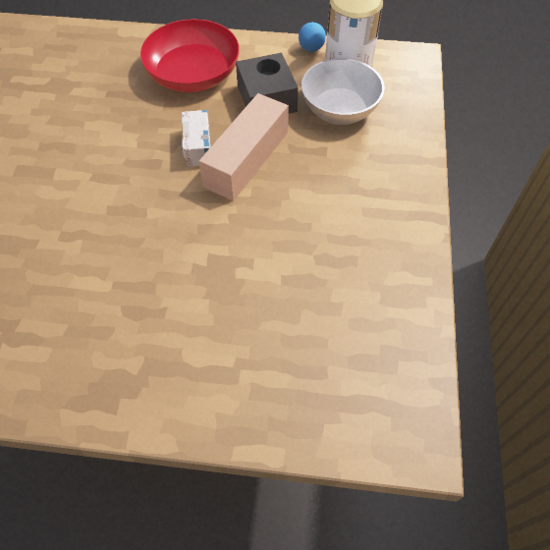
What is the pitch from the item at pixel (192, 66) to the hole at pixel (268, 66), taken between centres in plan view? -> 12.6 cm
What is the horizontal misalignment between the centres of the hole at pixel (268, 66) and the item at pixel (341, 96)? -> 11.1 cm
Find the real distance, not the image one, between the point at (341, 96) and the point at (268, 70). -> 11.4 cm
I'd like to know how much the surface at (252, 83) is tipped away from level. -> 0°
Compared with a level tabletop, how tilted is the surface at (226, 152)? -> 0°
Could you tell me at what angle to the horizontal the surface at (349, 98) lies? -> 0°
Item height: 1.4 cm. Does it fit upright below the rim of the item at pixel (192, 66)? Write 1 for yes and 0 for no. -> 1
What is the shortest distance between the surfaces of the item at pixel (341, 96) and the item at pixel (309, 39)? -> 6.3 cm
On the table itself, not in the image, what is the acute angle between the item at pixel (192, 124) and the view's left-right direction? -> 84°
